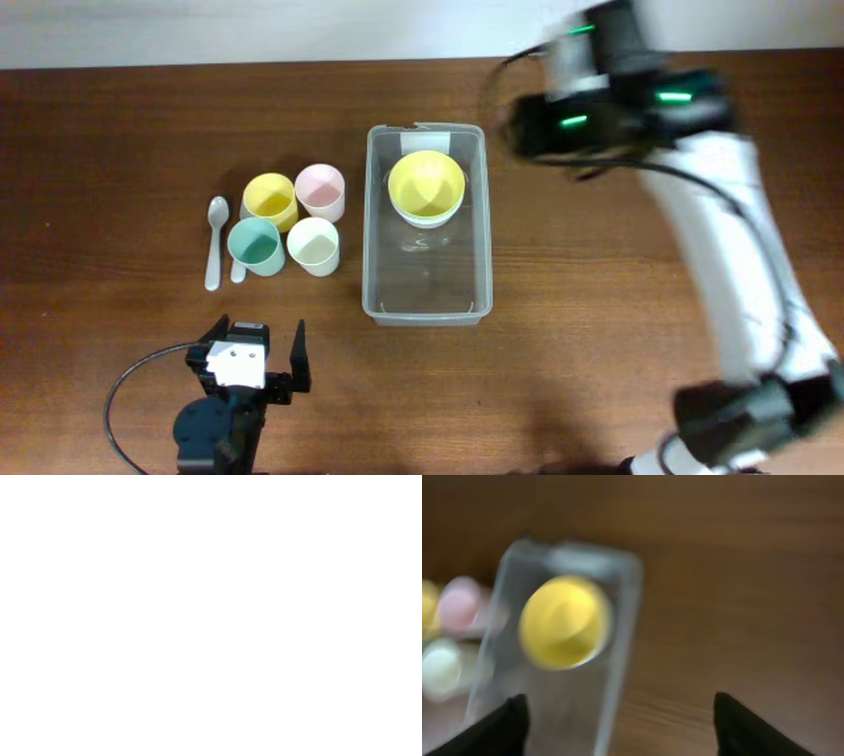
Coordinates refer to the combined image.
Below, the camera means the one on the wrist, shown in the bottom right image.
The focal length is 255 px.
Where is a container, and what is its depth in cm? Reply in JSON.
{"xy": [620, 623], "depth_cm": 39.4}
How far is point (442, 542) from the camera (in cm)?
51.8
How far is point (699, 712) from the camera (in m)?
0.347
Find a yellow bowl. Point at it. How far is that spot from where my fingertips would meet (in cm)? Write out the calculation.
Where the fingertips would meet: at (615, 707), depth ≈ 9.5 cm
Yellow bowl: at (564, 621), depth ≈ 39.0 cm
Forward = object depth − fingertip depth = 39.0 − 9.5 = 29.5 cm
Right of the fingertips ≈ -7.9 cm
Down from the fingertips ≈ -2.3 cm
Straight-line distance = √(forward² + right² + down²) = √(29.5² + (-7.9)² + (-2.3)²) = 30.6 cm
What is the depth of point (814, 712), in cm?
31.3
